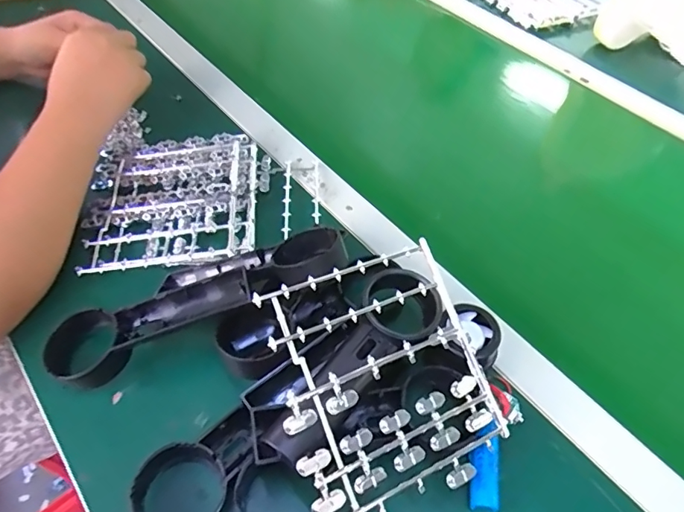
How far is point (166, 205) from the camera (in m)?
0.475
